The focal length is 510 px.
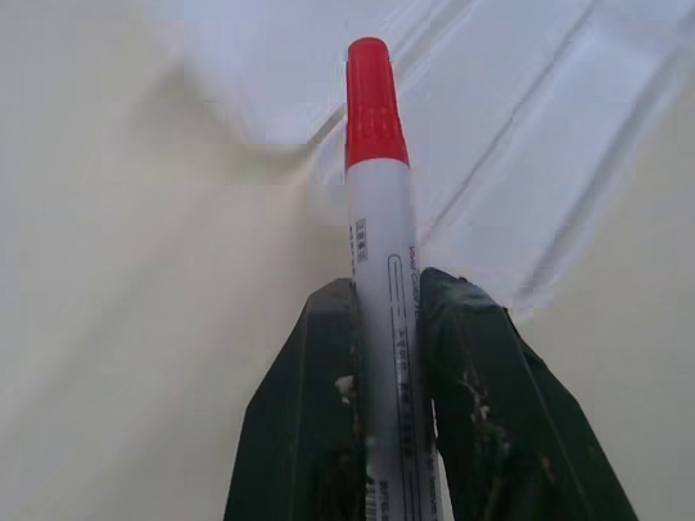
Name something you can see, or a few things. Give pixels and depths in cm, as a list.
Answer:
- red marker (380,261): 9.4 cm

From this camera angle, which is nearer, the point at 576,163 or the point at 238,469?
the point at 238,469

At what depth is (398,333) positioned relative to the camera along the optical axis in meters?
0.09

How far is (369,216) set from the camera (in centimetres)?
9.9

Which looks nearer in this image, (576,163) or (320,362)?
(320,362)

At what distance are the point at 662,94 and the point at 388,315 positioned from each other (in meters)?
0.18

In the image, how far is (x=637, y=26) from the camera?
0.693ft

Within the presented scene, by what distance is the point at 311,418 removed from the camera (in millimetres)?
62

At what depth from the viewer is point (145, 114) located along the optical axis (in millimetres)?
200

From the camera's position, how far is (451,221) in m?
0.18

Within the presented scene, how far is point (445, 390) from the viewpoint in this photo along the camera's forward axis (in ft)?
0.25

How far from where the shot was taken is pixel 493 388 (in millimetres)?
64

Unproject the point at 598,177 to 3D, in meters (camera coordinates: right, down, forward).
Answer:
(0.094, -0.031, 0.189)

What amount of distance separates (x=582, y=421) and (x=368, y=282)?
42mm

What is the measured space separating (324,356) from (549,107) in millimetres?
170

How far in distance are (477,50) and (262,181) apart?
10.5cm

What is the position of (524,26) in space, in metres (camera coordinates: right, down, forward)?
(0.076, -0.100, 0.213)

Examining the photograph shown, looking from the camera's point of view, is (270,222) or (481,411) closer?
(481,411)
